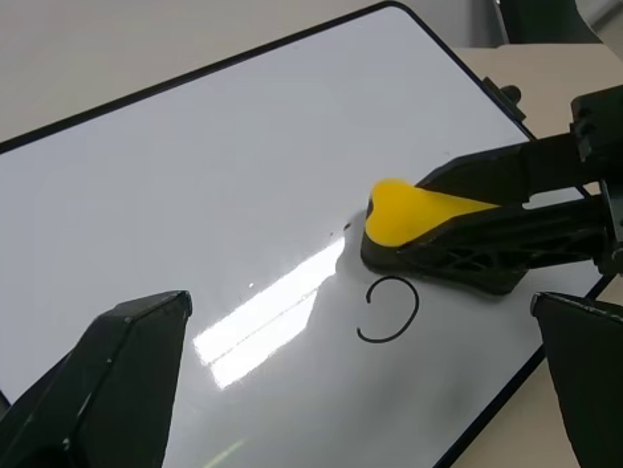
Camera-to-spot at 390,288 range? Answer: About 224 mm
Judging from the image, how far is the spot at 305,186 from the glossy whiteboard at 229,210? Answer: About 37 mm
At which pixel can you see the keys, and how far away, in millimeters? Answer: Keys not visible
